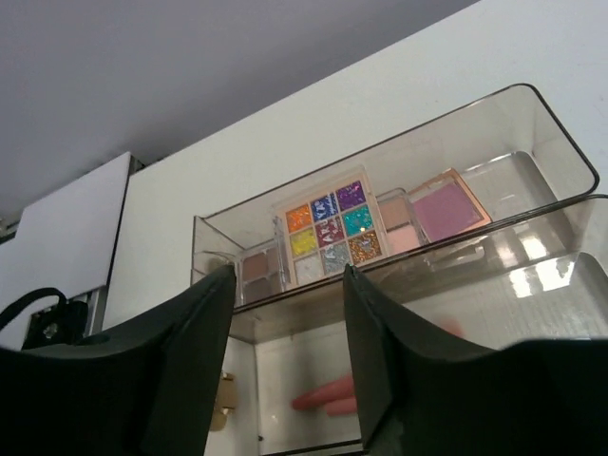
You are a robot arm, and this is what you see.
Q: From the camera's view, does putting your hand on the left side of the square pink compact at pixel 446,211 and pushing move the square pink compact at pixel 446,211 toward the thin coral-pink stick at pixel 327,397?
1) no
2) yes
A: 1)
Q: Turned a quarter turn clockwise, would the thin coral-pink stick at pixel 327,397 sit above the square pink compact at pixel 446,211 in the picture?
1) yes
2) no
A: 1)
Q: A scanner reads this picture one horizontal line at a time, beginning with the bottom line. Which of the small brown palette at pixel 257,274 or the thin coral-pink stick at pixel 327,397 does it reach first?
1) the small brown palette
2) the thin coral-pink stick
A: 2)
